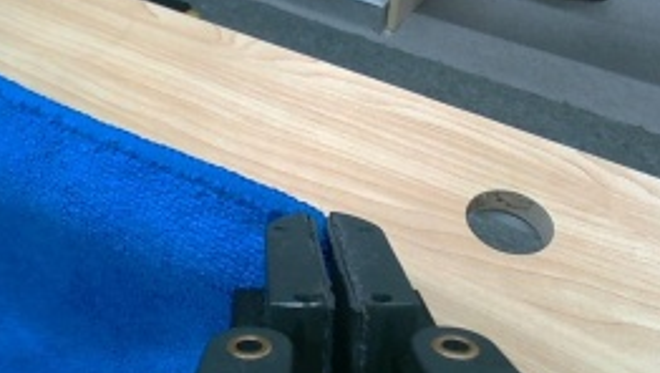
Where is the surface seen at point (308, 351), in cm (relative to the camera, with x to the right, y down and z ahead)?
(-0.3, 2.4, 7.7)

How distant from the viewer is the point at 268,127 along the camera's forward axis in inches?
15.09

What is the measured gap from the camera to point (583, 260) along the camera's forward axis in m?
0.32

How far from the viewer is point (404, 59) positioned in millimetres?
1499

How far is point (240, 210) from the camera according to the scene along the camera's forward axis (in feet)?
0.44

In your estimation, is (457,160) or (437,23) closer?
(457,160)

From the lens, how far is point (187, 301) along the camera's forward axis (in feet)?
0.48

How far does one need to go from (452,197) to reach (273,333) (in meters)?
0.29

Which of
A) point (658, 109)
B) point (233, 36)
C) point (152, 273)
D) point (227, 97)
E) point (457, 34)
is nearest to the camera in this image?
point (152, 273)

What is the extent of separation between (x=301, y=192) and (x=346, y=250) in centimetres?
24.9

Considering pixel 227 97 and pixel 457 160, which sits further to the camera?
pixel 227 97

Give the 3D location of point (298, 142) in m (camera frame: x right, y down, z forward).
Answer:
(-0.022, -0.029, 0.374)

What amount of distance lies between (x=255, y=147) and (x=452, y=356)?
1.016ft

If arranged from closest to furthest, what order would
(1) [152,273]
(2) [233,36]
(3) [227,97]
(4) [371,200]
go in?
1. (1) [152,273]
2. (4) [371,200]
3. (3) [227,97]
4. (2) [233,36]

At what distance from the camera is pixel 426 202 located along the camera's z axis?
13.43 inches

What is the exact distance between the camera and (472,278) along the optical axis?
30.4 centimetres

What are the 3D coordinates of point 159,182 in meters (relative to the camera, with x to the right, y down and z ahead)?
(-0.047, -0.001, 0.146)

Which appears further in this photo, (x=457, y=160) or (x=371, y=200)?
(x=457, y=160)

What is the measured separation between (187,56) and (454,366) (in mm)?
415

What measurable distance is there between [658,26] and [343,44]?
0.89 meters

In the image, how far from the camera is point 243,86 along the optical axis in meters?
0.41

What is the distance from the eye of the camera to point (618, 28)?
164.6cm

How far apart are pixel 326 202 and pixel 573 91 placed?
1270mm
